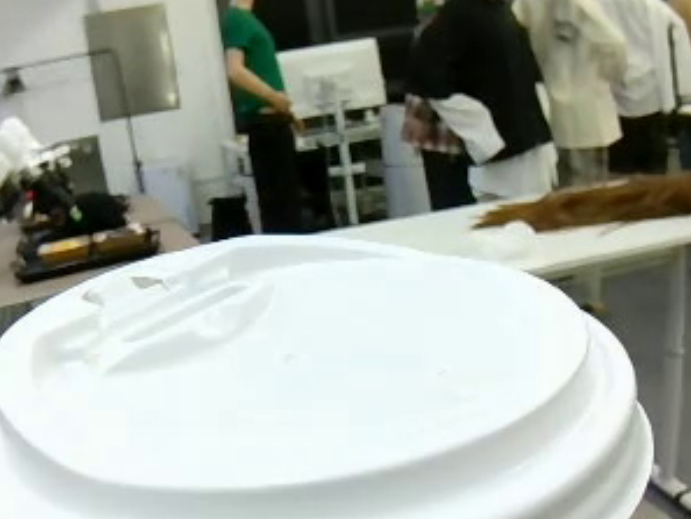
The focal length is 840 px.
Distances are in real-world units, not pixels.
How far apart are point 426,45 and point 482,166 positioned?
1.632ft

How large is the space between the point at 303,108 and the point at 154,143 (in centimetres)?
167.6

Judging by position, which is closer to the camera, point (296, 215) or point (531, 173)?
point (531, 173)

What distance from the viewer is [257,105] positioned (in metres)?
4.368

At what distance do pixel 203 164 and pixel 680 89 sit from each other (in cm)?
360.1

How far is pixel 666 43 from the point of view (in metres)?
4.465

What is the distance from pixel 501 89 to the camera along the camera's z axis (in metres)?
3.037

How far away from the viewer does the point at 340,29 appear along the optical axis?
6749 mm

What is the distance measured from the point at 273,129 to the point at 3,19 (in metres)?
2.793

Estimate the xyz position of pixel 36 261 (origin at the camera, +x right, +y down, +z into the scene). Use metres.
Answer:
(-0.818, 0.000, 2.149)

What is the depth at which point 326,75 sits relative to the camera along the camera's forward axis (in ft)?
17.002

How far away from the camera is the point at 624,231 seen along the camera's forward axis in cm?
190.7

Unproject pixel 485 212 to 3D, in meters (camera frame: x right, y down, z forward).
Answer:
(0.362, -0.122, 2.176)

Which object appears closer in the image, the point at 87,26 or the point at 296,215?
the point at 296,215

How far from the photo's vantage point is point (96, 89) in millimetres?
6091

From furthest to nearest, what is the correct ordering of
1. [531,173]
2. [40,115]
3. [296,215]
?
[40,115] → [296,215] → [531,173]

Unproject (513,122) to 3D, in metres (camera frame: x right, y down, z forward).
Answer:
(0.620, -0.508, 3.069)

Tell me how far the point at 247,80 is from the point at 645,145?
89.02 inches

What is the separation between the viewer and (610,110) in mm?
3405

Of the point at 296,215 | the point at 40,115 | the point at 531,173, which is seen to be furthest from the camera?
the point at 40,115

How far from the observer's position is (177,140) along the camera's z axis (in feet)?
21.000

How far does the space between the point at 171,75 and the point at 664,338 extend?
4.245 meters

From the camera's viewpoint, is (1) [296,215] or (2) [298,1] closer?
(1) [296,215]
